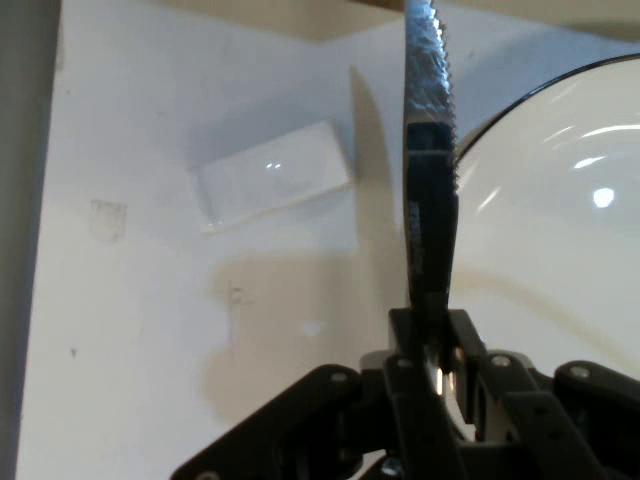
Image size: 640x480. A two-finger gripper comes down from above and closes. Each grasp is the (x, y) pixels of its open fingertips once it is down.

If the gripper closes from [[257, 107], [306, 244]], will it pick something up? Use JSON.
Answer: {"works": true}

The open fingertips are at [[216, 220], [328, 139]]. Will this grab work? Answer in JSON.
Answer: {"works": false, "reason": "too_narrow"}

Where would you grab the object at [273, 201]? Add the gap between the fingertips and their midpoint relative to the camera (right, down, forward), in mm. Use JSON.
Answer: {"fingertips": [[254, 126], [289, 232]], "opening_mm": 53, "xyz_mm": [-23, -28, 283]}

